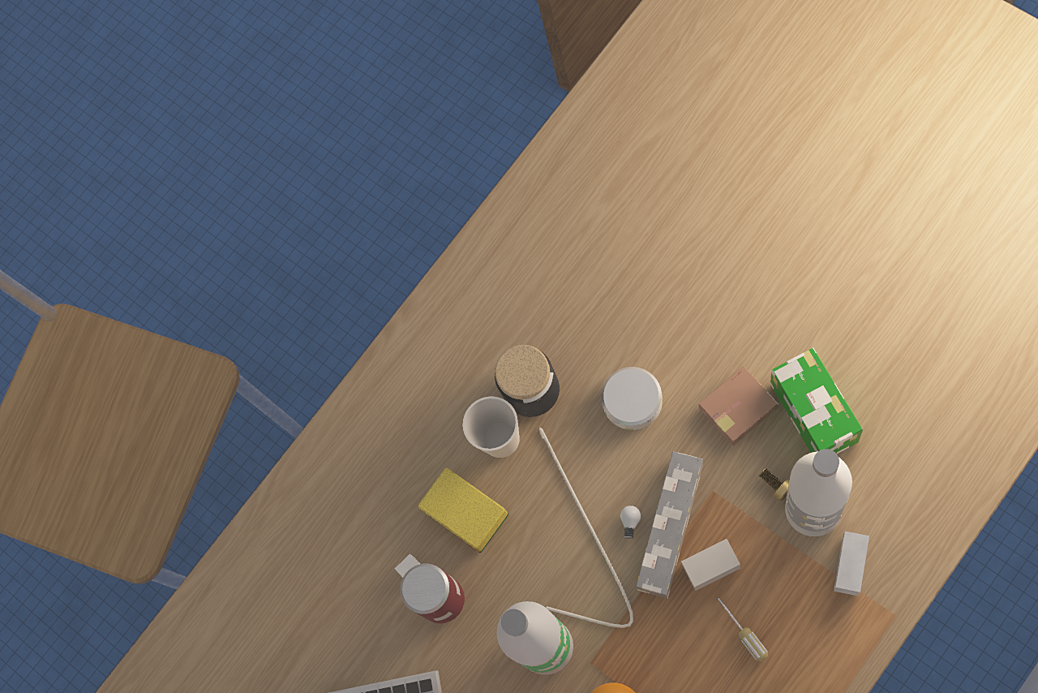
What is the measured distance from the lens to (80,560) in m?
2.61

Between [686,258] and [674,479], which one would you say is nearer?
[674,479]

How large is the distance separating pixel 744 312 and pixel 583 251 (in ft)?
0.83

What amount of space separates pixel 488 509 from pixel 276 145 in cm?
156.4

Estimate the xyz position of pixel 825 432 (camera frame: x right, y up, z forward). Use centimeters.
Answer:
(40.9, -11.4, 193.4)

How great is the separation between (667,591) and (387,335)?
1.836 ft

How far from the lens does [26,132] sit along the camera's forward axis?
3422 millimetres

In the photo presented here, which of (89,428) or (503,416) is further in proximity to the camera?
(89,428)

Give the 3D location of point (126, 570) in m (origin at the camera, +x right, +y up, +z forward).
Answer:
(-0.701, -0.400, 2.591)

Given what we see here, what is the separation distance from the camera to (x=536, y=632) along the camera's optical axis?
1758 millimetres

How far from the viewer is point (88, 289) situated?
327.9cm

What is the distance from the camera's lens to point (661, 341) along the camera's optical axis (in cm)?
208.2

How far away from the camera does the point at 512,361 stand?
2.00 m

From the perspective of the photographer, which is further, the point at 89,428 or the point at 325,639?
the point at 89,428

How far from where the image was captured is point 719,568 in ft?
6.35

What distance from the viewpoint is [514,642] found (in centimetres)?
175.8

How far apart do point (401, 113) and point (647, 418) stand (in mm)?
1492
